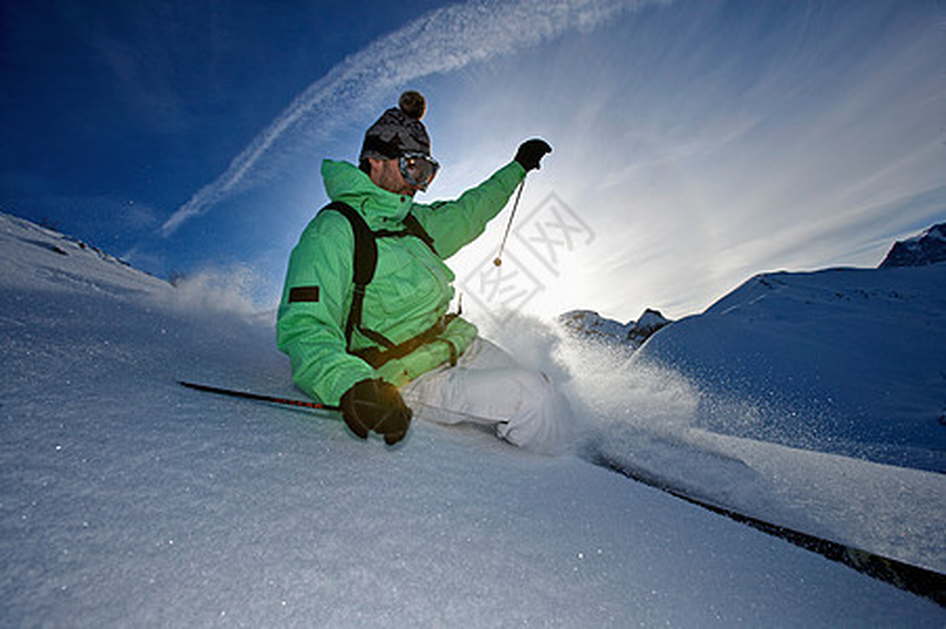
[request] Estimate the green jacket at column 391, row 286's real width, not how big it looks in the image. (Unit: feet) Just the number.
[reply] 2.0
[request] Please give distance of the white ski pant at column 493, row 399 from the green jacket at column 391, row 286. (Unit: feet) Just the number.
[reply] 1.5
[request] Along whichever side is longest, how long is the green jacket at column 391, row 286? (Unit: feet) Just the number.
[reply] 3.1
